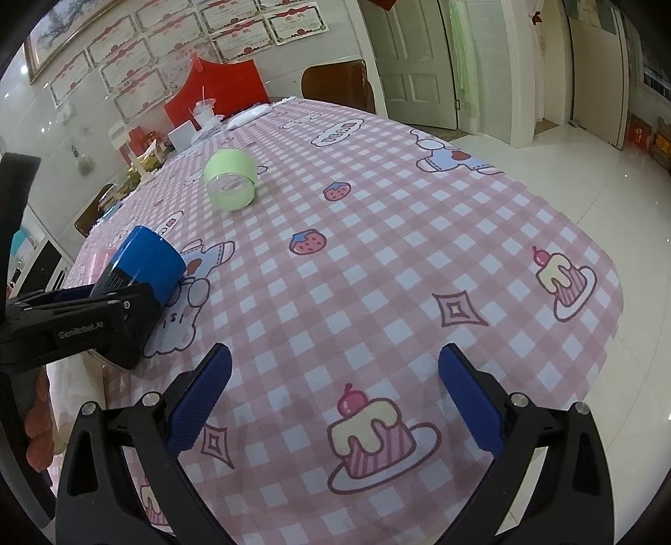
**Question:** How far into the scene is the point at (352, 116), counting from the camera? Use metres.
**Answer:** 0.365

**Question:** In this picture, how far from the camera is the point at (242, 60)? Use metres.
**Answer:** 0.845

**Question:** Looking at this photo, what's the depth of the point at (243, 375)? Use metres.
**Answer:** 0.137

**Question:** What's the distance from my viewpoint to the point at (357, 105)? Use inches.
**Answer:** 23.5

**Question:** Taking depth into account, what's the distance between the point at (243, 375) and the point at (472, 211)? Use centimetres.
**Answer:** 18.9

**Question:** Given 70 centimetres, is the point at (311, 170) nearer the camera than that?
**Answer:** Yes.

